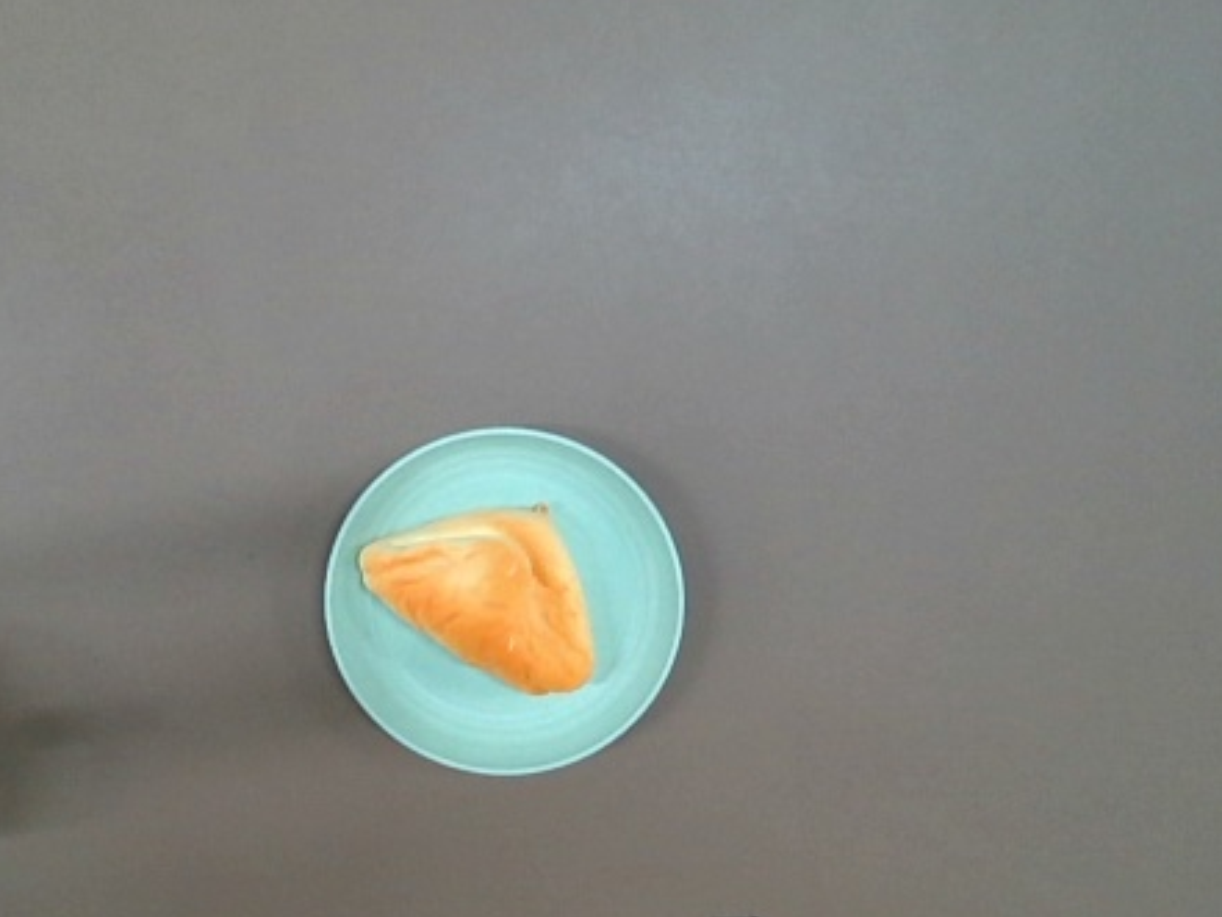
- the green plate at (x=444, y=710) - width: 20.2 cm
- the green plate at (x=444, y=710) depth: 62.1 cm
